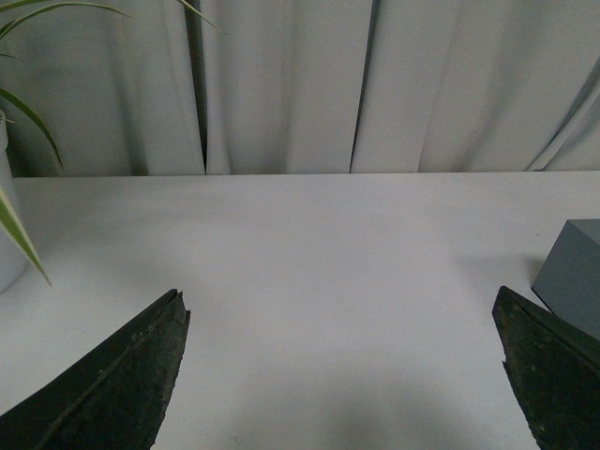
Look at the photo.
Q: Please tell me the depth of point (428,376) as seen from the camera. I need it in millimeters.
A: Approximately 284 mm.
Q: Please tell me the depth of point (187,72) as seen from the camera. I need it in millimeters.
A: Approximately 443 mm.
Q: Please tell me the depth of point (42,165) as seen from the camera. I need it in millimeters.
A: Approximately 519 mm.
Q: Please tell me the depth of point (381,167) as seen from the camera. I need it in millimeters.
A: Approximately 561 mm.
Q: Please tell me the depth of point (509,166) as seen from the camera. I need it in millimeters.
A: Approximately 587 mm.
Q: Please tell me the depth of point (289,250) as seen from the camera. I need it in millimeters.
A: Approximately 409 mm.
